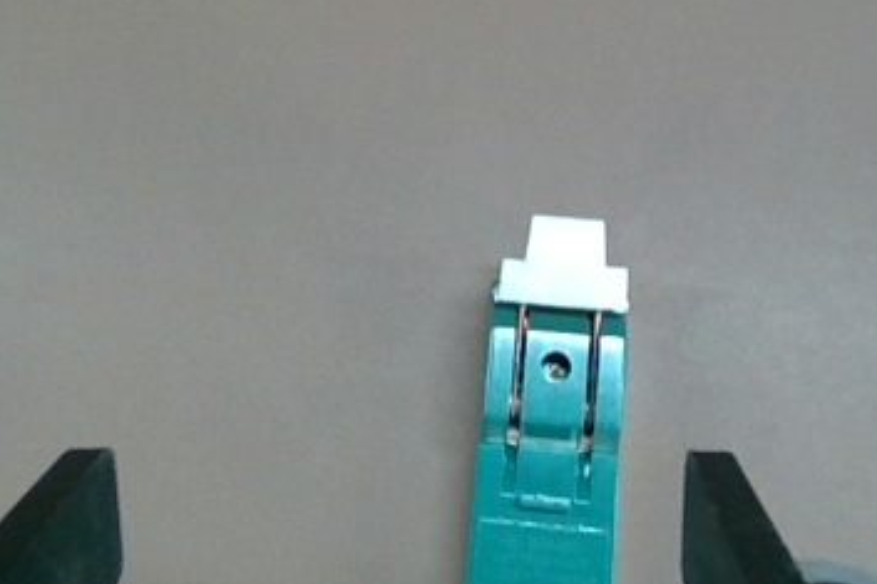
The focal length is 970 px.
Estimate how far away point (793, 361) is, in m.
0.322
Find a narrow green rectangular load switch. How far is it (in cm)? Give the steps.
Position in the image: (542, 518)
Edges: (477, 462), (616, 469)
Size in the image = √((616 − 477)² + (469 − 462)²) = 139 px
True size ≈ 4.1 cm
Depth = focal length × true size / size in the image = 970 × 4.1 / 139 = 28.6 cm
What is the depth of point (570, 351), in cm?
28.0
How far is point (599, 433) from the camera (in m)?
0.278
